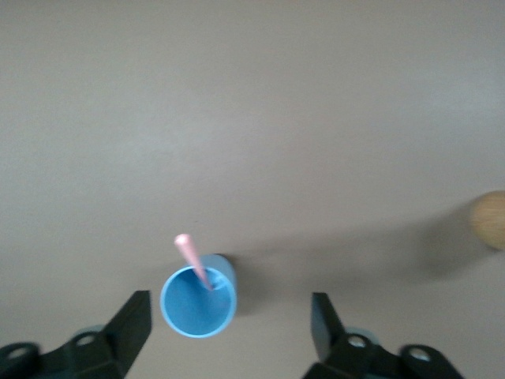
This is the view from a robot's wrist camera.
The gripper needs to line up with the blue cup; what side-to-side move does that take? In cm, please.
Estimate: 5.6 cm to the left.
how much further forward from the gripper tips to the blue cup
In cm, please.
The blue cup is 19.5 cm ahead.
